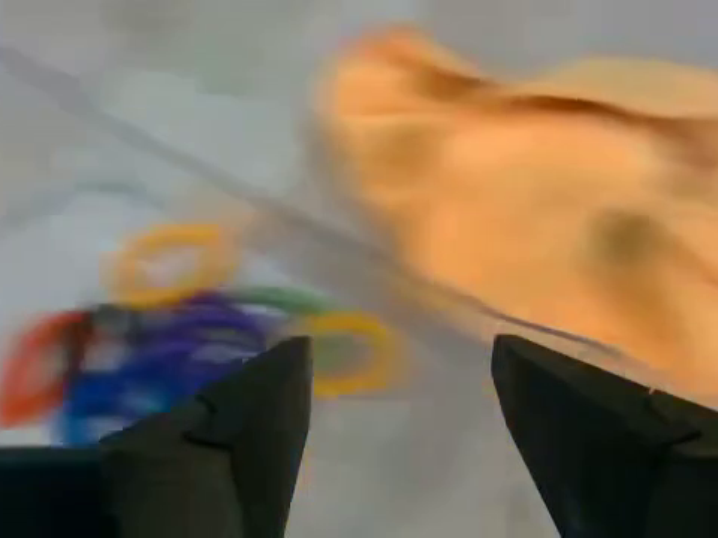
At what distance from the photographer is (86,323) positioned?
0.206m

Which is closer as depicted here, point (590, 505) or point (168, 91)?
point (590, 505)

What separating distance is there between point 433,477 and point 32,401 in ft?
0.572

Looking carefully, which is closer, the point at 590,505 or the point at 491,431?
the point at 590,505

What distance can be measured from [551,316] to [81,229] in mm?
222

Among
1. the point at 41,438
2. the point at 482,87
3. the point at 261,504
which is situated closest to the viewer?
the point at 261,504

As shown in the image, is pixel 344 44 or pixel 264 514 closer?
pixel 264 514

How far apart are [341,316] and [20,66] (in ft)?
0.656

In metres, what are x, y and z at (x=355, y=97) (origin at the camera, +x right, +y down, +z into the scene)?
(-0.002, -0.089, 0.252)

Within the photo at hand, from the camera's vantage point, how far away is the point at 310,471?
206 millimetres

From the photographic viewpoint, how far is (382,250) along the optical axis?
235 millimetres

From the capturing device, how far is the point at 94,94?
0.766ft

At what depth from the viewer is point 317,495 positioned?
0.669 ft

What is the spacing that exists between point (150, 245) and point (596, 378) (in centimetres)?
19.7

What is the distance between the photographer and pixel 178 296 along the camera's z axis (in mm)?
215

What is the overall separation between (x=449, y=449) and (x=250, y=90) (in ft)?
0.654

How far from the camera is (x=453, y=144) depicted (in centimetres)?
24.6

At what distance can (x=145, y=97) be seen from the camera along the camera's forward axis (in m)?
0.237

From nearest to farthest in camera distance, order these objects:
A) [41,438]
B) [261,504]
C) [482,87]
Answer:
1. [261,504]
2. [41,438]
3. [482,87]

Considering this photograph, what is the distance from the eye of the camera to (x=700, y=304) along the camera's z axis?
0.249m

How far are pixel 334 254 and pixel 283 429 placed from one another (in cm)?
15.5

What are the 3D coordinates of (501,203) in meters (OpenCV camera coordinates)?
(0.069, -0.032, 0.238)

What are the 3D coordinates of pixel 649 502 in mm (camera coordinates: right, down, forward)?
(36, 29, 61)
